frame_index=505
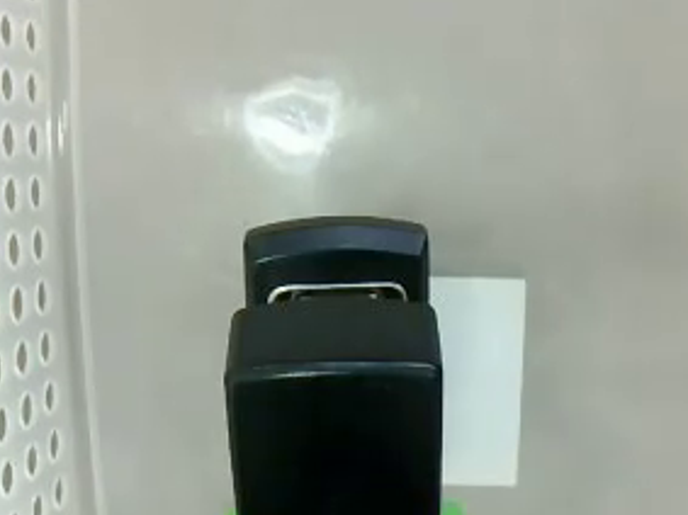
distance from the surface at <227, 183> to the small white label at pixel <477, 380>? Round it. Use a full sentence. The distance separating the surface at <227, 183> and the small white label at pixel <477, 380> is roughly 7cm.
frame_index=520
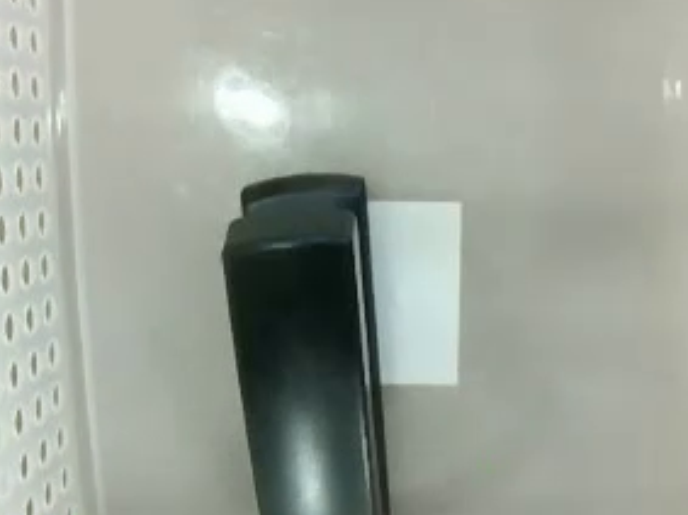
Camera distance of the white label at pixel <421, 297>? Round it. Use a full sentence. The camera is separated from the white label at pixel <421, 297> by 24cm.
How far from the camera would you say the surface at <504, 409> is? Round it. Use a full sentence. Seen from the camera, the surface at <504, 409> lies at a depth of 24cm.
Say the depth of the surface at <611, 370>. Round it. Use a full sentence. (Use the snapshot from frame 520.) The surface at <611, 370> lies at roughly 24cm from the camera.
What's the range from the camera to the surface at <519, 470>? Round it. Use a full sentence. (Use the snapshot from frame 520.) The distance from the camera to the surface at <519, 470> comes out to 24cm.
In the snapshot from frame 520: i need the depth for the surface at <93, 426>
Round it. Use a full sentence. The surface at <93, 426> has a depth from the camera of 25cm.
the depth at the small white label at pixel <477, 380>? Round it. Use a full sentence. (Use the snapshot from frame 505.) Seen from the camera, the small white label at pixel <477, 380> lies at a depth of 20cm.
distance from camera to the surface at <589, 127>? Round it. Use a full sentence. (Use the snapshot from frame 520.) The photo places the surface at <589, 127> at a depth of 23cm.
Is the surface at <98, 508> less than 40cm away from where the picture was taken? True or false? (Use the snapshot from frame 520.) true
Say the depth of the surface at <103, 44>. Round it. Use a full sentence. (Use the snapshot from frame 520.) As far as I can tell, the surface at <103, 44> is 23cm from the camera.
